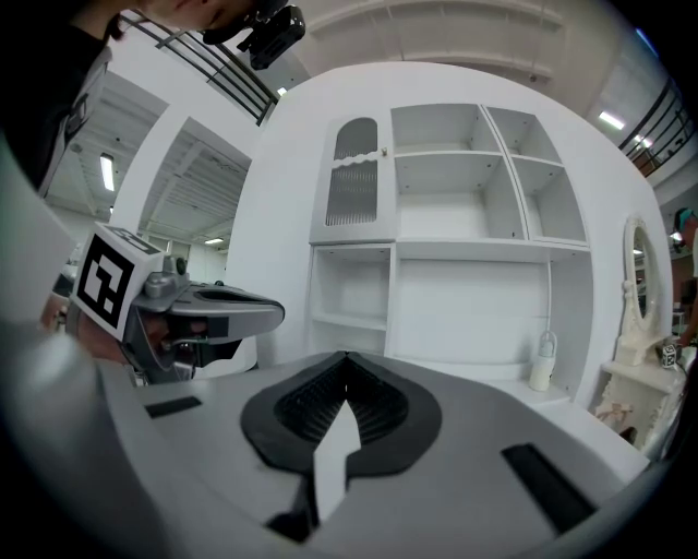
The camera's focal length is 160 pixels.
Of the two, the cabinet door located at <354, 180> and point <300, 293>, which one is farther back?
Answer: point <300, 293>
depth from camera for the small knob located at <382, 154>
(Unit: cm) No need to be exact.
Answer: 51
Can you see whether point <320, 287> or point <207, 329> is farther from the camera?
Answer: point <320, 287>
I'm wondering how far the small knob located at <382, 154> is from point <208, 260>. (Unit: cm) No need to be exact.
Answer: 702
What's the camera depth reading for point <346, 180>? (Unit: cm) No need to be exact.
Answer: 55
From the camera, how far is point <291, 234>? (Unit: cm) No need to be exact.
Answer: 95
